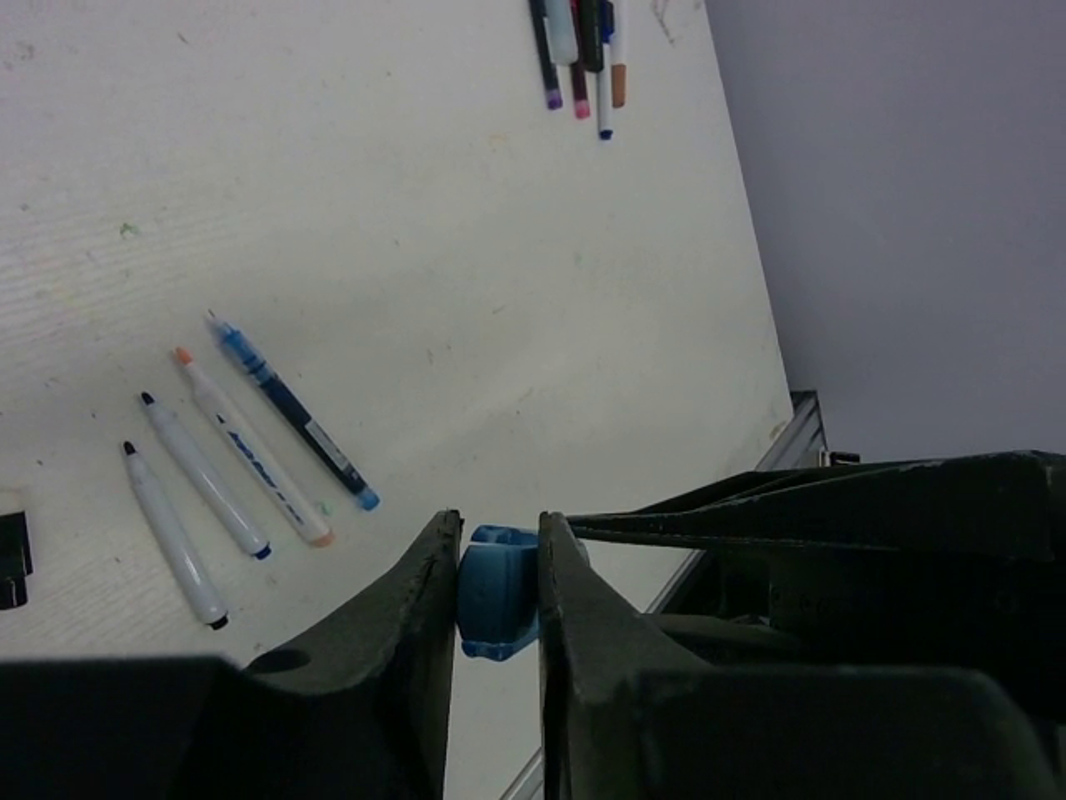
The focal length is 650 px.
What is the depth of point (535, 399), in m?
0.434
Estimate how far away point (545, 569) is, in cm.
10.6
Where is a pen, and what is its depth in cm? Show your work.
Pixel: (164, 524)
Opposite edges: (123, 446), (219, 627)
Apparent size = √((219 − 123)² + (627 − 446)²) = 205 px
Physical size ≈ 8.6 cm
Depth = focal length × physical size ÷ apparent size = 650 × 8.6 ÷ 205 = 27.3 cm
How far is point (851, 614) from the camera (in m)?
0.173
